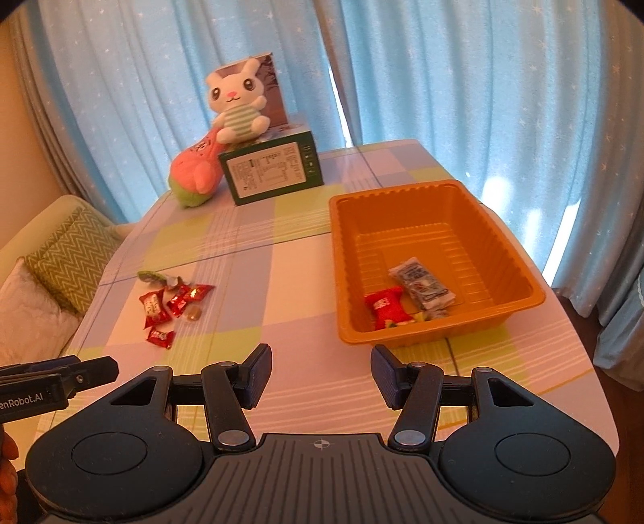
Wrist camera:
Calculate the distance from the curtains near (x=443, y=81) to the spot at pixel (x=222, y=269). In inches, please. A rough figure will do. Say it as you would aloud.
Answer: Thirty inches.
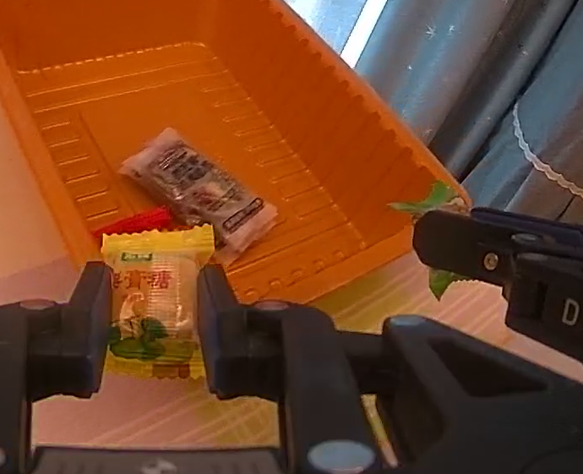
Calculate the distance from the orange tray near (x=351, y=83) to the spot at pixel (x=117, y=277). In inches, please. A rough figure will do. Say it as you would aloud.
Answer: Eleven inches.
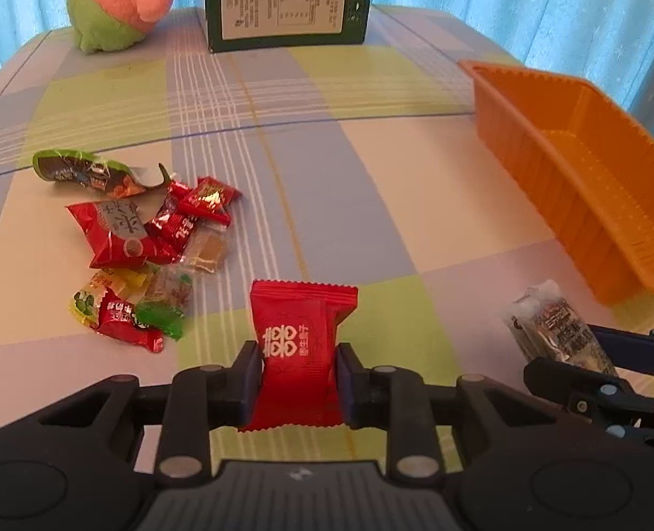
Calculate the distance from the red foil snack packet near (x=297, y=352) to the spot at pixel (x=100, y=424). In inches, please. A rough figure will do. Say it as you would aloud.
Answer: Three inches.
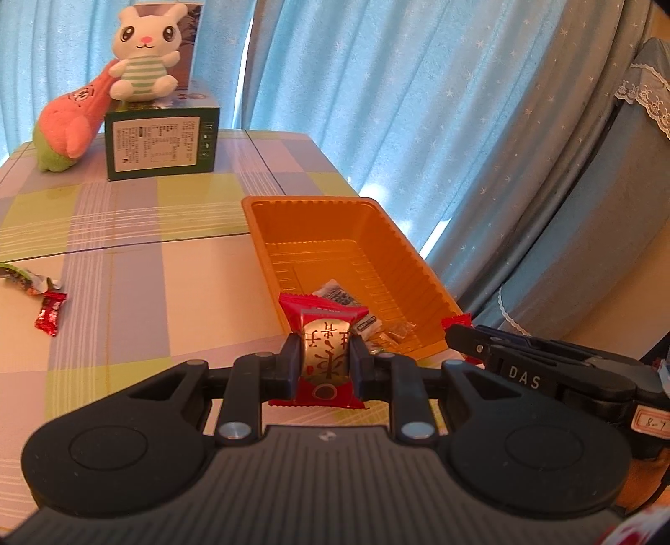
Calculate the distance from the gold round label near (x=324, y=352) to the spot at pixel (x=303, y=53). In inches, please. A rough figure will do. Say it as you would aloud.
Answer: Thirty-three inches.
